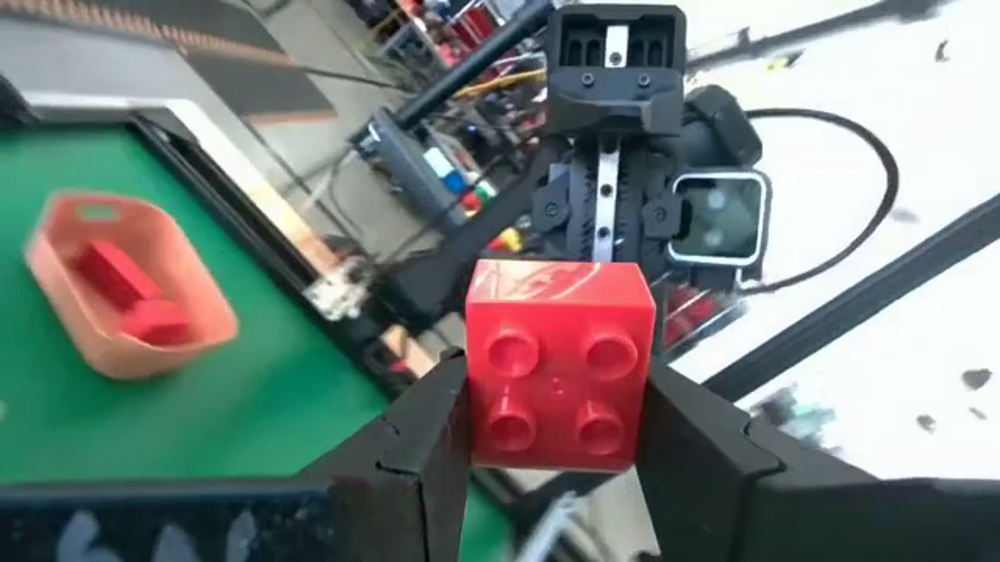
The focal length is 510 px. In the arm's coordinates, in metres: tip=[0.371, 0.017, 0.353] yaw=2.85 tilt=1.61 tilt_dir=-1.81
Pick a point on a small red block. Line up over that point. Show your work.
Small red block: pixel (153, 322)
Where the gripper would land: below the image
Gap right in the image ≈ -0.118 m
Gap up in the image ≈ 0.269 m
Image right, in the arm's axes = (cos(yaw), sin(yaw)) = (cos(2.85), sin(2.85)) = (-0.958, 0.287)
Image up, in the arm's axes = (-sin(yaw), cos(yaw)) = (-0.287, -0.958)
Move = gap right · image right + gap up · image up = -0.118 · (-0.958, 0.287) + 0.269 · (-0.287, -0.958) = (0.036, -0.292) m
Goal = tip + move = (0.371, 0.017) + (0.036, -0.292) = (0.407, -0.275) m
Distance to move = √(0.036² + (-0.292)²) = 0.294 m
Already lined up (within 0.02 m)? 0.294 ≥ 0.02, so no
